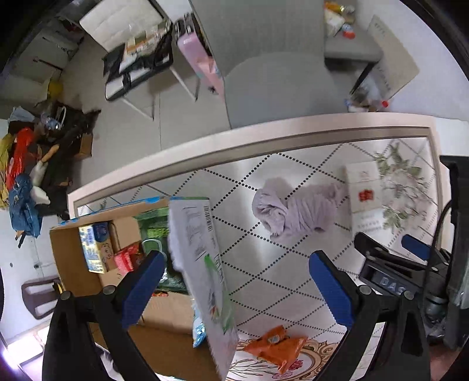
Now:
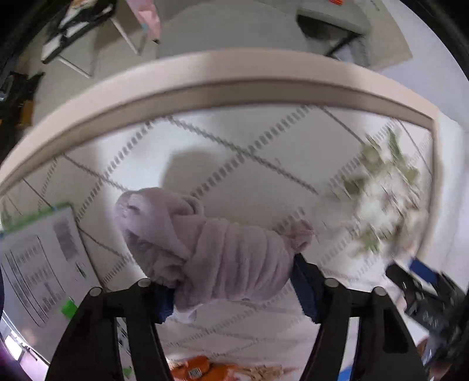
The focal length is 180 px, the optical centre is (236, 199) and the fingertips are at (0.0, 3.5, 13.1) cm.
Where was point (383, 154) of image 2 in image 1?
[389, 162]
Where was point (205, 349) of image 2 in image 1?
[282, 317]
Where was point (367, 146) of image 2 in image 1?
[378, 159]
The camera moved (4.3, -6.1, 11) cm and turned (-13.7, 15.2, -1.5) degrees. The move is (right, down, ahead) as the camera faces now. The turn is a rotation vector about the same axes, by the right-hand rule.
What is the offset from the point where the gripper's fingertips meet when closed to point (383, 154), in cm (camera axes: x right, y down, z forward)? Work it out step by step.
Match in image 1: (389, 162)
Lens distortion: too large to triangulate
Depth by eye: about 12.1 cm
Right of the camera: about 13.6 cm
Down from the camera: about -4.2 cm
Offset = (right, down, depth) - fingertips = (13.6, -4.2, 12.1) - (0.0, 3.5, 13.1) = (13.6, -7.7, -1.0) cm
Between the fingers? no
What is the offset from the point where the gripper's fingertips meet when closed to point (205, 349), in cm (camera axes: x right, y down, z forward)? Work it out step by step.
Match in image 1: (282, 317)
Lens distortion: too large to triangulate
Depth by eye: about 16.9 cm
Right of the camera: about -3.9 cm
Down from the camera: about 19.3 cm
Offset = (right, down, depth) - fingertips = (-3.9, 19.3, 16.9) - (0.0, 3.5, 13.1) = (-3.9, 15.8, 3.8) cm
Between the fingers? no
